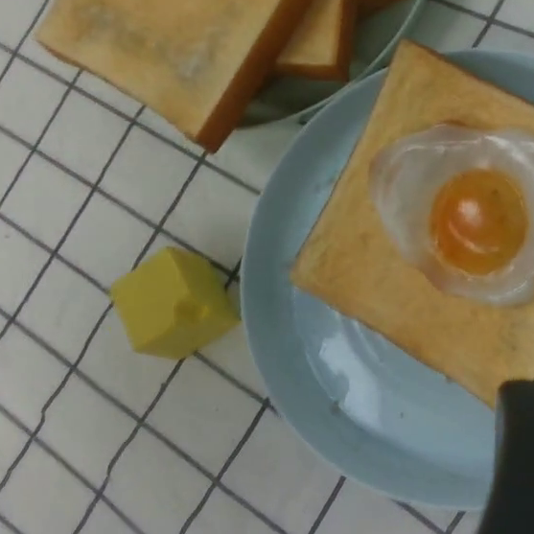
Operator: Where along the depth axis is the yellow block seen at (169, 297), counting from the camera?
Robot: ~372 mm
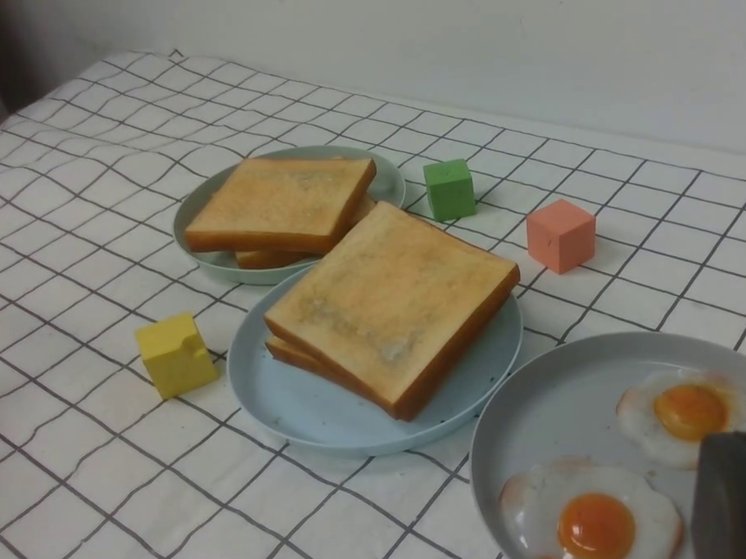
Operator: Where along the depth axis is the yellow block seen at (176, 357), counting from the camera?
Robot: ~461 mm
